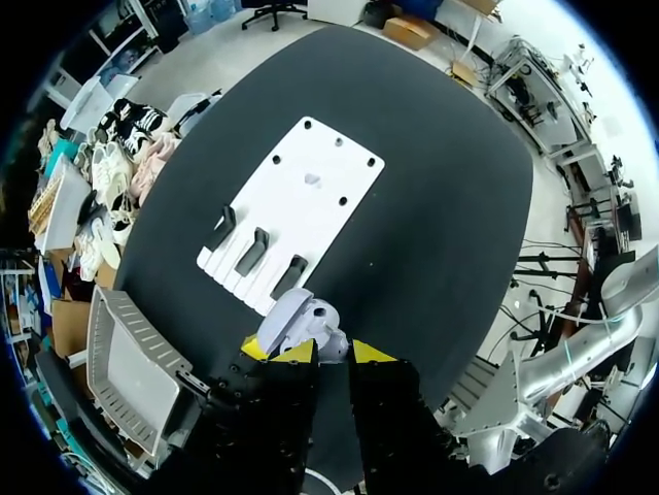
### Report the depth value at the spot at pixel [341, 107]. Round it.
It's roughly 0.32 m from the lens.

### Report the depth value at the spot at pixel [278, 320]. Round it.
It's roughly 0.12 m from the lens.

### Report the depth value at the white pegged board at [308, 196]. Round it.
It's roughly 0.31 m from the lens.

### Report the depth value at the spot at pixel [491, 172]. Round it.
It's roughly 0.35 m from the lens.

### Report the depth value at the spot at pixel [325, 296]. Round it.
It's roughly 0.31 m from the lens.

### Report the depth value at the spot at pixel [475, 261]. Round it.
It's roughly 0.34 m from the lens.

